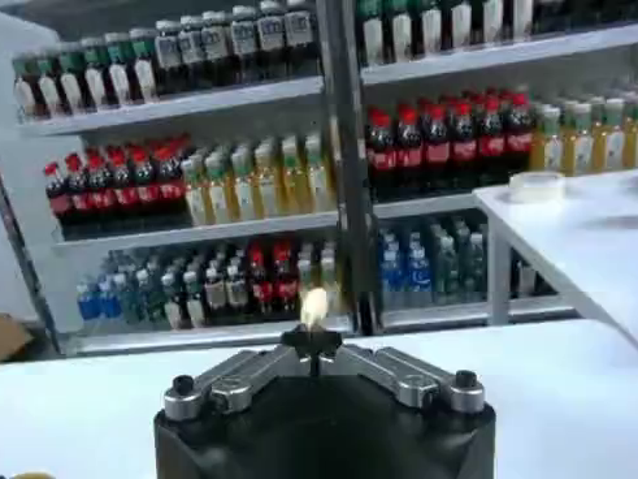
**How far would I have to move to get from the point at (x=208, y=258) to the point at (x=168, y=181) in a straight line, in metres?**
Roughly 0.323 metres.

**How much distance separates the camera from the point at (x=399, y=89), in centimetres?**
The point at (x=399, y=89) sits about 135.8 centimetres away.

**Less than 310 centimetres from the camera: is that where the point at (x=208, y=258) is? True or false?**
true

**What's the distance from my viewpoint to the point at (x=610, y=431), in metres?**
That's 0.329 metres.

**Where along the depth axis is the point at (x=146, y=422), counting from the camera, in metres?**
Approximately 0.393 metres.

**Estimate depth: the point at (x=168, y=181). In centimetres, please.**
Looks like 123.6 centimetres.

